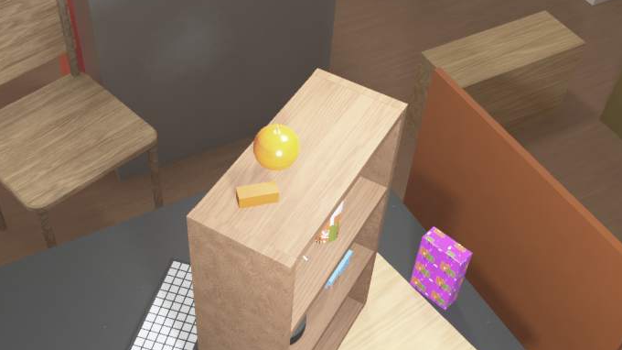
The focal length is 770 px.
point-to-point distance the box seen at (440, 267)–the block seen at (257, 194)	0.62 metres
distance from camera to the keyboard seen at (158, 347)	1.47 metres
viewer distance to the block seen at (257, 194)	1.02 metres
